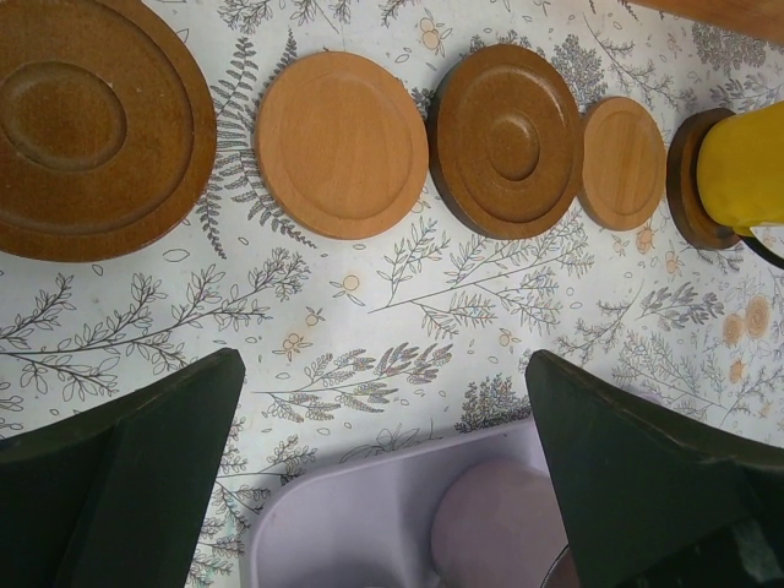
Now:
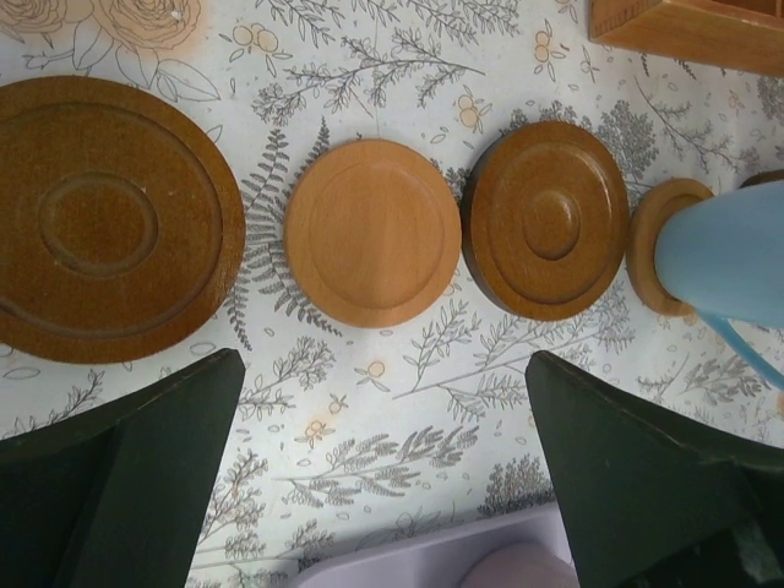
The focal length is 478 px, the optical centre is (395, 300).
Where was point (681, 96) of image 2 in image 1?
[625, 35]
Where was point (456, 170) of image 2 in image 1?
[420, 91]
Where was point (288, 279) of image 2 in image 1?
[261, 189]
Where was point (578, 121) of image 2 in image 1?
[533, 50]
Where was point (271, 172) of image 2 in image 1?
[240, 79]
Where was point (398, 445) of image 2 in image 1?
[375, 360]
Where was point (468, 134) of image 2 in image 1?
[430, 56]
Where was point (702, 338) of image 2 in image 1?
[654, 266]
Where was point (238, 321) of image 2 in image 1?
[211, 229]
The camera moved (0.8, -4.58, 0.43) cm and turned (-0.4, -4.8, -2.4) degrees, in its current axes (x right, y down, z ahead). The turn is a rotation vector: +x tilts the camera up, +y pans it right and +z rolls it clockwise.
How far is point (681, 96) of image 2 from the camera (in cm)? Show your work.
Match in image 1: (625, 35)
Lens distortion: small
Corrected for the turn = (625, 35) rotated by (0.4, 4.8, 2.4) degrees = (689, 29)
Parallax in y = 29 - 96 = -67 px
Pixels from centre = 29 - 300 = -271 px
Depth = (focal length * move down - pixels from centre * move ahead) / parallax = (478 * (-4.58) - (-271) * 0.43) / (-67) = (-2189.24 - (-116.53)) / (-67) = -2072.71 / (-67) = 30.9 cm
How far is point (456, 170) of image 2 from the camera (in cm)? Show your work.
Match in image 1: (420, 91)
Lens distortion: small
Corrected for the turn = (420, 91) rotated by (0.4, 4.8, 2.4) degrees = (469, 87)
Parallax in y = 87 - 170 = -83 px
Pixels from centre = 87 - 300 = -213 px
Depth = (focal length * move down - pixels from centre * move ahead) / parallax = (478 * (-4.58) - (-213) * 0.43) / (-83) = (-2189.24 - (-91.59)) / (-83) = -2097.65 / (-83) = 25.3 cm
